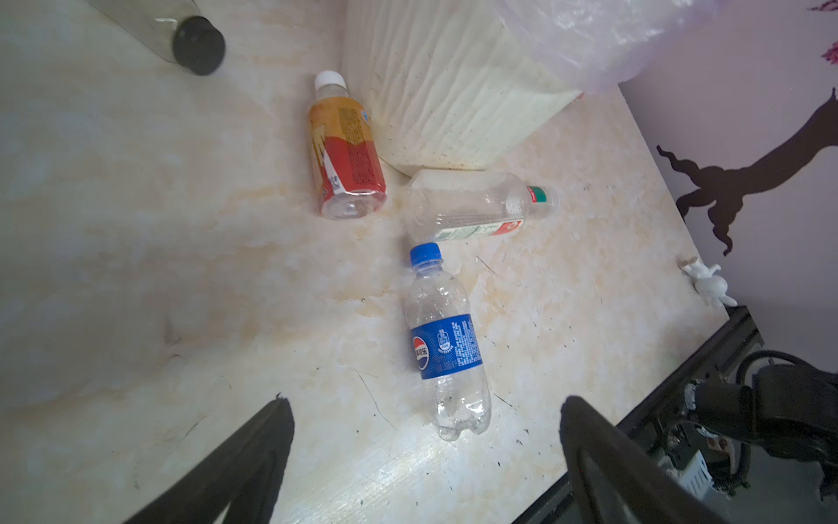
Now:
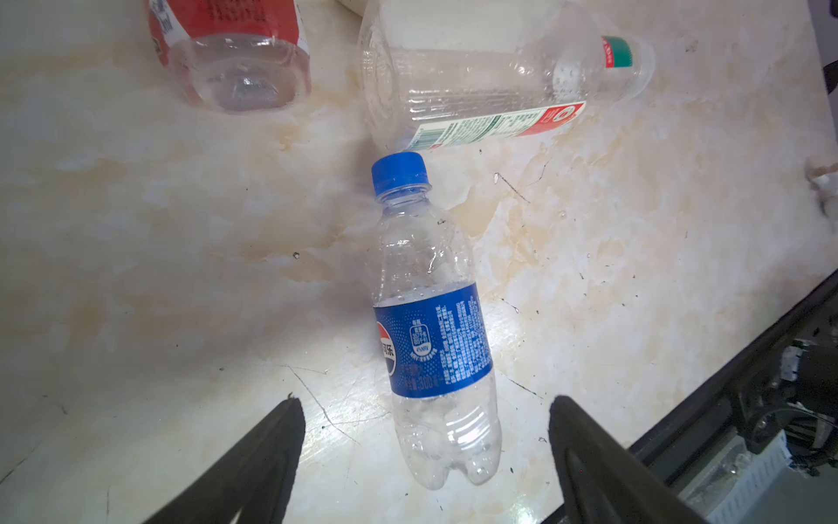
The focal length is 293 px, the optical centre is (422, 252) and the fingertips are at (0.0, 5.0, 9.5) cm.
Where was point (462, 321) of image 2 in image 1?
[465, 332]
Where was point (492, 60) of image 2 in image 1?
[474, 197]
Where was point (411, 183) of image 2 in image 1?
[433, 259]
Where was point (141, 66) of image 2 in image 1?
[293, 195]
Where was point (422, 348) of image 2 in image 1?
[445, 346]
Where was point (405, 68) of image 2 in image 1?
[434, 200]
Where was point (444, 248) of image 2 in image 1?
[453, 292]
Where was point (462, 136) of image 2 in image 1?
[460, 235]
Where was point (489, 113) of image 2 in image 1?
[474, 224]
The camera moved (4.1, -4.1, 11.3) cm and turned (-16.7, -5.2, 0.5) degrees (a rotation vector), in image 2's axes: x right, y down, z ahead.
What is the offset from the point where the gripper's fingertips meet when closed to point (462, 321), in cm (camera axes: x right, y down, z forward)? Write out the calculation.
Same point in image 1: (465, 332)
Lens distortion: small
With the camera's turn undone = (465, 332) rotated by (16.7, 5.2, -0.5) degrees = (491, 245)
Disparity in y = 245 - 321 = -76 px
Pixels from centre = 245 - 252 = -7 px
Depth = (focal length · move down - pixels from centre · move ahead) / disparity = (293 · (-4.1) - (-7) · 11.3) / (-76) = (-1201.3 - (-79.1)) / (-76) = -1122.2 / (-76) = 14.8 cm
Right of the camera ≈ 2.0 cm
Down from the camera ≈ 3.2 cm
Offset = (right, down, depth) - fingertips = (2.0, 3.2, 14.8) - (0.0, 5.0, 9.5) = (2.0, -1.8, 5.3) cm
Between the fingers? no
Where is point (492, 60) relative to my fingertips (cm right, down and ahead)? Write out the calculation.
Same point in image 1: (474, 197)
Lens distortion: small, but non-square pixels can throw off triangulation
Depth by eye ≈ 14.8 cm
Right of the camera ≈ 3.6 cm
Down from the camera ≈ -9.1 cm
Offset = (right, down, depth) - fingertips = (3.6, -9.1, 14.8) - (0.0, 5.0, 9.5) = (3.6, -14.1, 5.3) cm
Between the fingers? no
